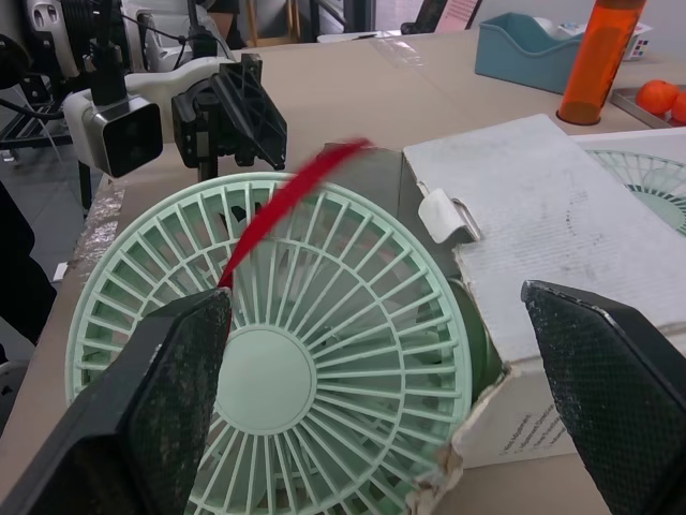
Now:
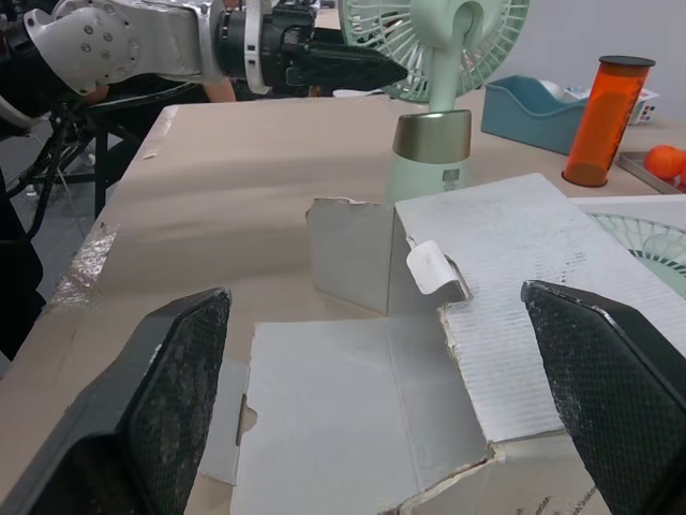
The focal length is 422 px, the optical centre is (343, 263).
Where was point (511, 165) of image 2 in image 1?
[506, 107]
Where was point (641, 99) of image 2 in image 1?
[635, 33]
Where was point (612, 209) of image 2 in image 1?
[612, 146]
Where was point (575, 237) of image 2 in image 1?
[576, 177]
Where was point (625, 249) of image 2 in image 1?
[625, 186]
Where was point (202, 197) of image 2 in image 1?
hidden
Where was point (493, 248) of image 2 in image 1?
[500, 191]
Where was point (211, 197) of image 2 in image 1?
hidden
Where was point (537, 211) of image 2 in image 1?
[540, 153]
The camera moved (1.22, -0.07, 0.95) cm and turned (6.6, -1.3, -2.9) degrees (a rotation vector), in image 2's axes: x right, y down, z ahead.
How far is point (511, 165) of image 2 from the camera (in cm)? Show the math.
In image 1: (506, 107)
Lens distortion: small
Corrected for the turn = (506, 107) rotated by (-6.6, 1.3, 2.9) degrees = (518, 167)
Disparity in x = 518 − 511 = 7 px, too small to triangulate
Depth by eye ≈ 48.8 cm
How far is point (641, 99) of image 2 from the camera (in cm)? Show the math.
In image 1: (635, 33)
Lens distortion: small
Corrected for the turn = (635, 33) rotated by (-6.6, 1.3, 2.9) degrees = (643, 104)
Disparity in y = 104 − 99 = 5 px, too small to triangulate
Depth by eye ≈ 58.0 cm
